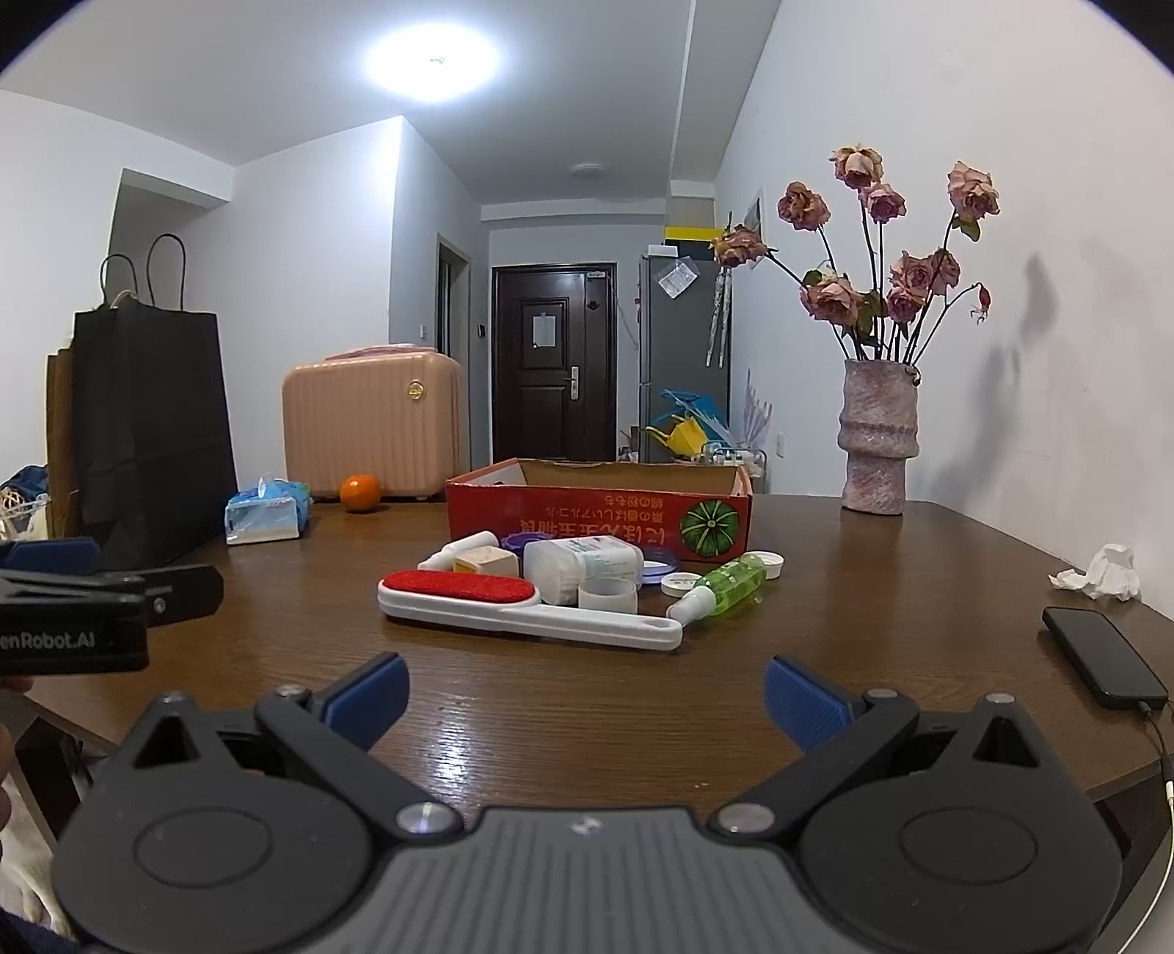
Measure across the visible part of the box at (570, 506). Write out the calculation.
Physical span ~ 31.1 cm
Edges: (447, 500), (749, 516)
Span in pixels = sqrt((749 - 447)**2 + (516 - 500)**2) = 302 px
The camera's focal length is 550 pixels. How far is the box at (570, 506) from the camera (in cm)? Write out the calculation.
Depth = focal length * physical span / span in pixels = 550 * 31.1 / 302 = 56.6 cm
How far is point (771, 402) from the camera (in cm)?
220.4
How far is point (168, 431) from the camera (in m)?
0.517
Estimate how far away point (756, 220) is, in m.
2.158
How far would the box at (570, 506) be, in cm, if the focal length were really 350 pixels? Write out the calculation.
Depth = focal length * physical span / span in pixels = 350 * 31.1 / 302 = 36.0 cm
